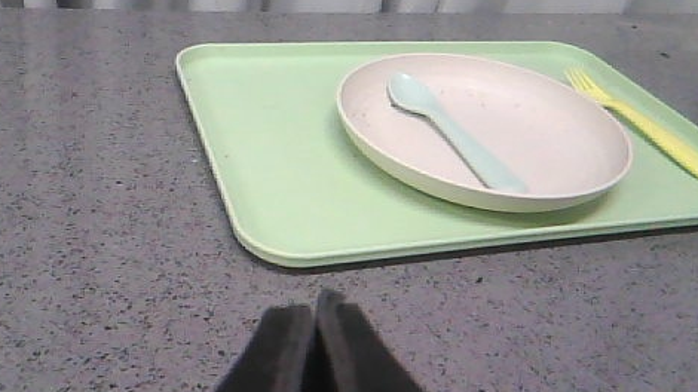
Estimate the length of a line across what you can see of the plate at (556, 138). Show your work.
Real size ≈ 19.2 cm
Edges: (337, 104), (630, 163)
Size in the image = √((630 − 337)² + (163 − 104)²) = 299 px
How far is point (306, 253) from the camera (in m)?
0.39
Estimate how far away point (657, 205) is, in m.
0.48
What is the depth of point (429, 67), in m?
0.57
